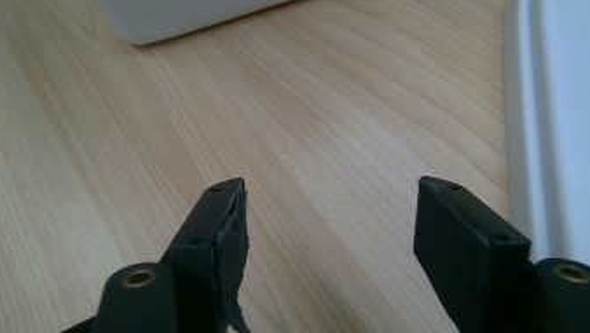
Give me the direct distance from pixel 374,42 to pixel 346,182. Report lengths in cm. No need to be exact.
9 cm

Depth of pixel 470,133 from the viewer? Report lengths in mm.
174 mm

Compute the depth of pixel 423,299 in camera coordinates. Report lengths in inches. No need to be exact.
6 in

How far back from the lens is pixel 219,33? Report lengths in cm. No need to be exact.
22 cm

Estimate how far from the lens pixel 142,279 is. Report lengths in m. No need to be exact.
0.07 m

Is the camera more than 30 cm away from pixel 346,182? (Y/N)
N

